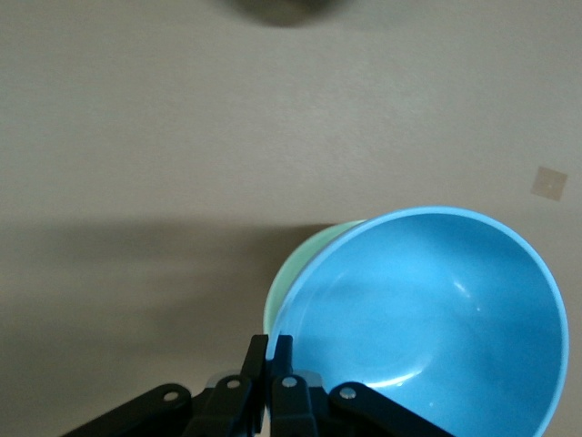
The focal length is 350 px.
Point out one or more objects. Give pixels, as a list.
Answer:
- green bowl (296,272)

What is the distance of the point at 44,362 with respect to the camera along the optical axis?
263mm

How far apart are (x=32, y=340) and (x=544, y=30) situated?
460mm

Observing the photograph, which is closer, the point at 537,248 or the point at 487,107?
the point at 487,107

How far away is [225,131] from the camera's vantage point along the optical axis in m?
0.256

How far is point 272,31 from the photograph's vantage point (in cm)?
25.0

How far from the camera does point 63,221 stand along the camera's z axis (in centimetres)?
25.0

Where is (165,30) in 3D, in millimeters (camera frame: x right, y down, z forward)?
(-88, -132, 241)

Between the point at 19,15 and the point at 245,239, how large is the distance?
0.209m

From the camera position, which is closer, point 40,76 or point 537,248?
point 40,76

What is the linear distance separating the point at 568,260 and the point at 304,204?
0.800 ft

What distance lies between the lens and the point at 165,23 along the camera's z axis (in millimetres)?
240

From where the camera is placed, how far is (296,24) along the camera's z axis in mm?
252

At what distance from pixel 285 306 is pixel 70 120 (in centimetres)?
21.0

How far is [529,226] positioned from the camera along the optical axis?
11.81 inches

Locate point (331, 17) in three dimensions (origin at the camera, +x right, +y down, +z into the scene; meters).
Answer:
(0.027, -0.148, 0.254)

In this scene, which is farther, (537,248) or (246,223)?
(537,248)

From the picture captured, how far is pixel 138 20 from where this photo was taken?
0.780 feet
